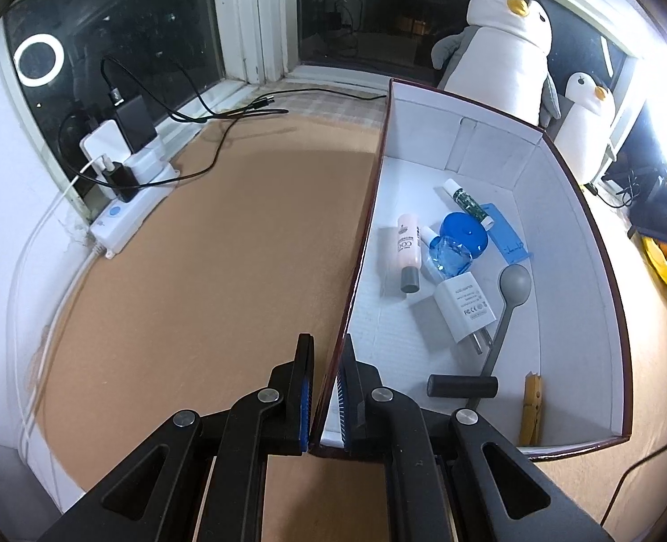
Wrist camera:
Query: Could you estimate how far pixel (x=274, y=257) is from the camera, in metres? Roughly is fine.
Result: approximately 0.23 m
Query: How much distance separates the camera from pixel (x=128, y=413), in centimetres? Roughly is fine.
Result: approximately 15 cm
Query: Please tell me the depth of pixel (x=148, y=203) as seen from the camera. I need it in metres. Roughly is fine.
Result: approximately 0.25 m
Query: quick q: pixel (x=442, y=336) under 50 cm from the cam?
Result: yes
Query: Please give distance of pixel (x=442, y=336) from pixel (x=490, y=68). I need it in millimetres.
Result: approximately 353 mm
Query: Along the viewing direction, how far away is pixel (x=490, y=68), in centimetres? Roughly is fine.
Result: approximately 25 cm
